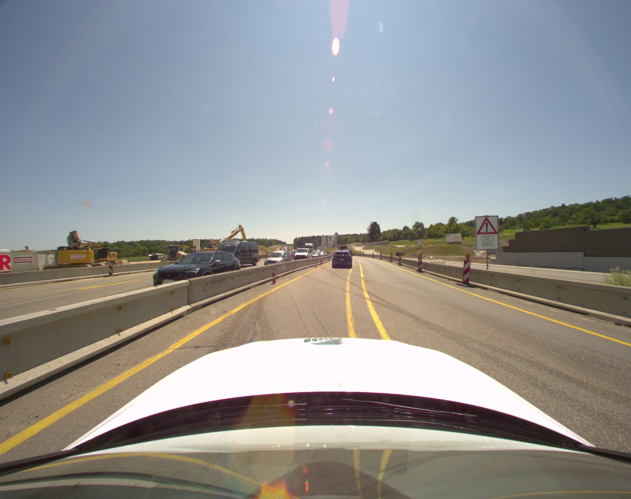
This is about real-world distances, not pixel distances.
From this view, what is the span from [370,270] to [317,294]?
10.8 m

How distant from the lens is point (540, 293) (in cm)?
716

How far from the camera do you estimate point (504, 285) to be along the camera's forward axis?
28.9 feet

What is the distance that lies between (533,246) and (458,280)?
31091 mm

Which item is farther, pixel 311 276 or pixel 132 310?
pixel 311 276

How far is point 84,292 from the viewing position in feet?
32.7

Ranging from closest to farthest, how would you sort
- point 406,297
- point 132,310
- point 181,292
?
point 132,310
point 181,292
point 406,297

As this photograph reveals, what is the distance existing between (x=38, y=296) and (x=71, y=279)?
788cm

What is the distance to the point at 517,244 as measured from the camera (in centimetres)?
3534

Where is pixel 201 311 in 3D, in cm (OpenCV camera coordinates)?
(-298, 157, 593)

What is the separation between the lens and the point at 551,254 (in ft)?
101

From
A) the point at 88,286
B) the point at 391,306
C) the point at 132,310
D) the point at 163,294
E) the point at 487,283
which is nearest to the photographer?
the point at 132,310

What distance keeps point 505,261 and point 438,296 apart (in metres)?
38.6

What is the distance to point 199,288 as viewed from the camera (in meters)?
6.29

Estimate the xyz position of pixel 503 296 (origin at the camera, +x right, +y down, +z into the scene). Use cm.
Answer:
(625, 162, 803)

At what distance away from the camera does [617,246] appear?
983 inches

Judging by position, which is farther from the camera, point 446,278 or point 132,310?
point 446,278

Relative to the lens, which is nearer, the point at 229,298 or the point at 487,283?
the point at 229,298

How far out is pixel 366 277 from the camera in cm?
1344

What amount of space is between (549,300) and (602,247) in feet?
103

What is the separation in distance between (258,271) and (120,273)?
50.8 feet

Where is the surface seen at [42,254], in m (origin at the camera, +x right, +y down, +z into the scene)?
(-33.52, 0.79, 28.58)

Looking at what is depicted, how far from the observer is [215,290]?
7.10m
